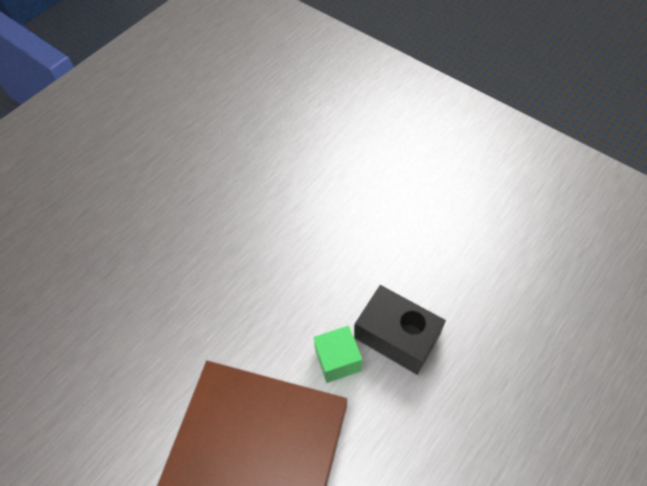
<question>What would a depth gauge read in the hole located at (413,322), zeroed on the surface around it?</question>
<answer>Approximately 3.3 centimetres.</answer>
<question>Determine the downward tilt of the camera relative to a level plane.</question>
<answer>Approximately 59°.</answer>
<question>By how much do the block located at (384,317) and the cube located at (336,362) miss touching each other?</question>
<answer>Approximately 0.4 centimetres.</answer>
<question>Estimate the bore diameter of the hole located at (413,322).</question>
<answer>Approximately 2.3 centimetres.</answer>
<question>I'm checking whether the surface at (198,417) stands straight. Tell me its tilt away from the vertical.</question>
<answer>Approximately 90°.</answer>
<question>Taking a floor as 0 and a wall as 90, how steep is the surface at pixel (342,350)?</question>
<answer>Approximately 0°.</answer>
